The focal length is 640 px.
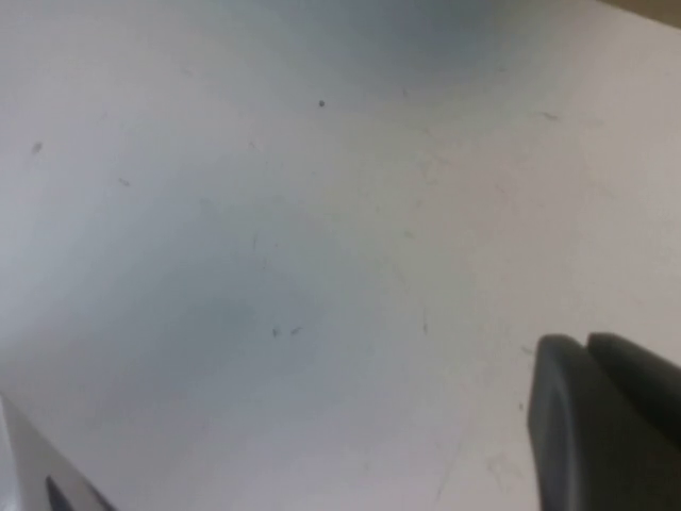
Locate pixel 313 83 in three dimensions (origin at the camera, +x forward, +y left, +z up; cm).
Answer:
(36.7, 1.0, 10.6)

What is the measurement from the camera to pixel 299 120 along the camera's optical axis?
0.365 metres

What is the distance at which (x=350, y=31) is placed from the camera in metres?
0.366

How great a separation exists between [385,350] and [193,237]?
133 millimetres

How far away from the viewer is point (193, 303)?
14.32 inches

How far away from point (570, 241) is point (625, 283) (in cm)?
3.0

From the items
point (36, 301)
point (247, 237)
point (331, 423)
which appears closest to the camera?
point (331, 423)

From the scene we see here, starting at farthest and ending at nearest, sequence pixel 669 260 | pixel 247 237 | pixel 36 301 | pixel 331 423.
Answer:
1. pixel 36 301
2. pixel 247 237
3. pixel 331 423
4. pixel 669 260

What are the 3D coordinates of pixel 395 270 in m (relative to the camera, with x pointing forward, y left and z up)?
(0.327, -0.033, -0.001)

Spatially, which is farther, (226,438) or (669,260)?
(226,438)

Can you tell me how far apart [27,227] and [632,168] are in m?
0.356

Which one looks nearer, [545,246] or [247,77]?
[545,246]

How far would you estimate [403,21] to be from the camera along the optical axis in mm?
355

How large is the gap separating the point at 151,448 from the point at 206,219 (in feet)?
0.430

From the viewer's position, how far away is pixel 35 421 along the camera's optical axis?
0.383 meters

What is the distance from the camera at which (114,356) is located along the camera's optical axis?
37.5 centimetres

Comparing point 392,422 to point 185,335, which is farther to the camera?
point 185,335

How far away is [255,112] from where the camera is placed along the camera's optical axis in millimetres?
376

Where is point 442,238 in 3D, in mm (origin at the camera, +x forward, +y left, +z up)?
(322, -56, 15)

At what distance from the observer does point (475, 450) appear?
0.975 feet

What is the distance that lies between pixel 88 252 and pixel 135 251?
34 millimetres

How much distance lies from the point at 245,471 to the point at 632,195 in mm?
231

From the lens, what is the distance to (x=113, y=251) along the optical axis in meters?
0.391
